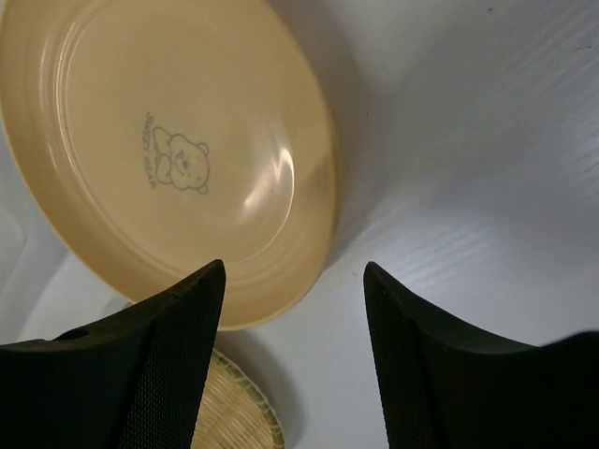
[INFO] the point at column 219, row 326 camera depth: 0.220 metres
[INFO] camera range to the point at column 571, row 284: 0.160 metres
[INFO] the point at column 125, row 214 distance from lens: 0.237 metres
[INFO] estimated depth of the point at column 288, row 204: 0.188 metres
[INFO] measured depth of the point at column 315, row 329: 0.225 metres
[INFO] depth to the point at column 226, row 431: 0.296 metres
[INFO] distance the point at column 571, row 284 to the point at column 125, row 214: 0.248 metres
